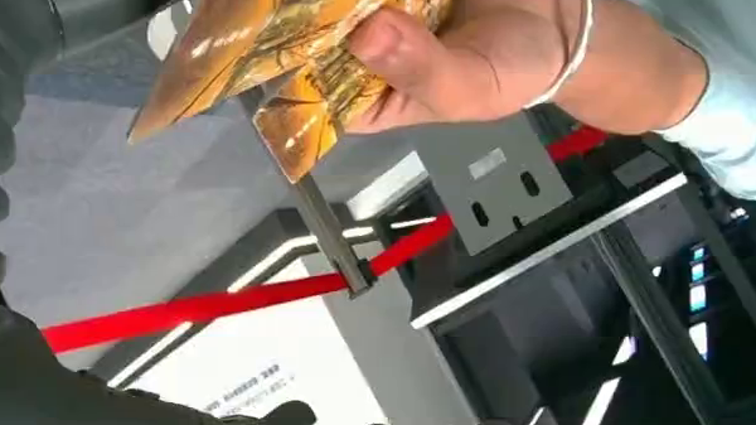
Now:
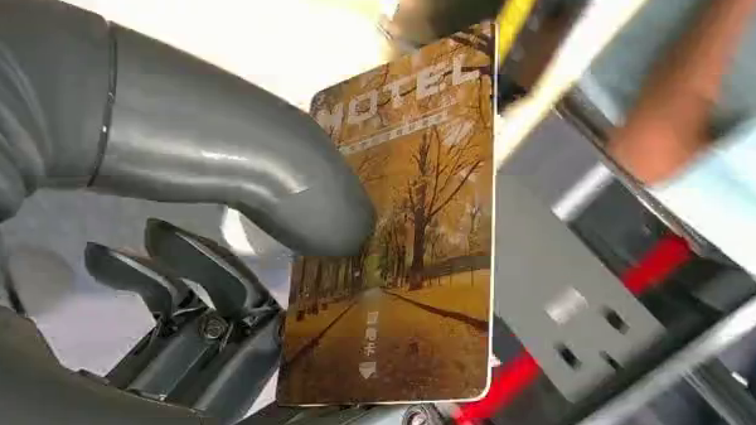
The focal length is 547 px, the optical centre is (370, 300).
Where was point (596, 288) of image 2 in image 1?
[519, 152]
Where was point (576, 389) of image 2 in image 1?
[480, 243]
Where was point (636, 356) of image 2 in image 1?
[541, 219]
